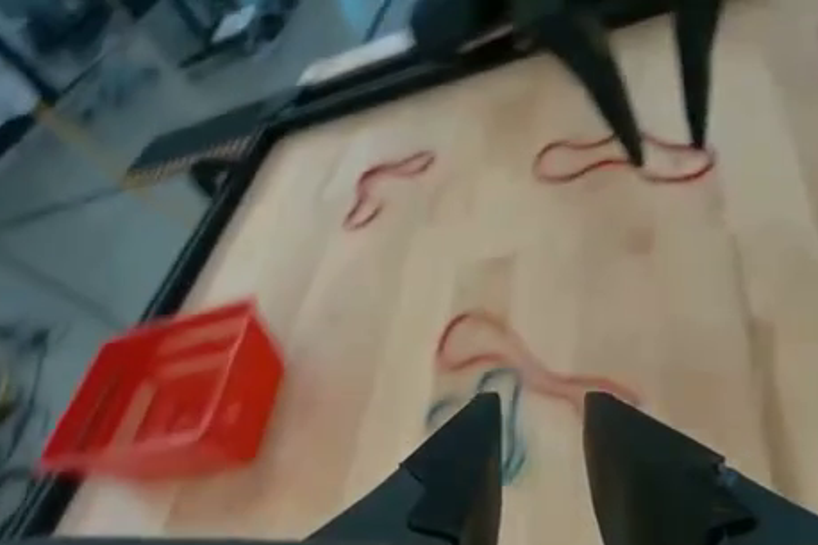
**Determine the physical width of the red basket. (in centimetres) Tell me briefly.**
Best guess: 16.1 cm.

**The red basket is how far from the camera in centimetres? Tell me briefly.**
Estimated at 45.9 cm.

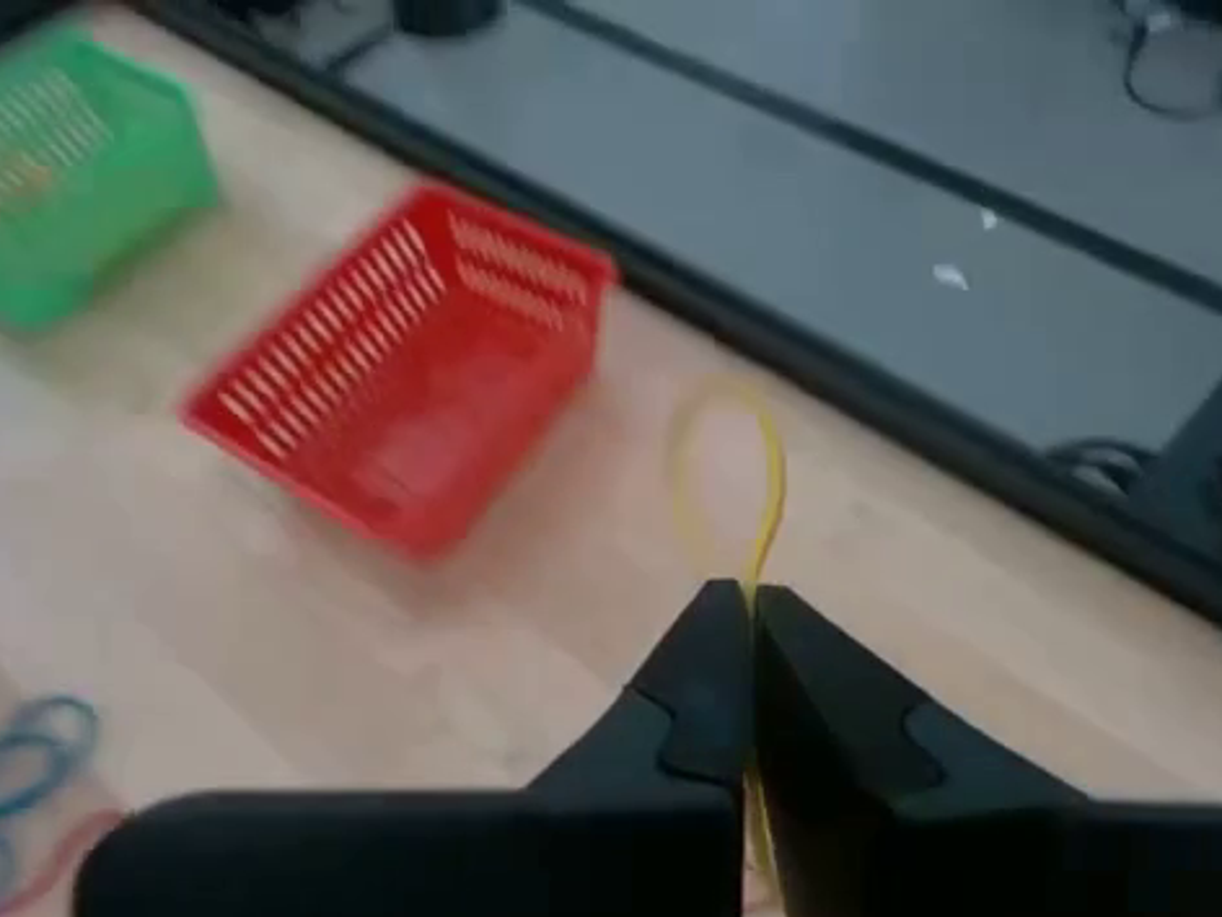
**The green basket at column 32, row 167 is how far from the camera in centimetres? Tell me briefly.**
Estimated at 46.2 cm.

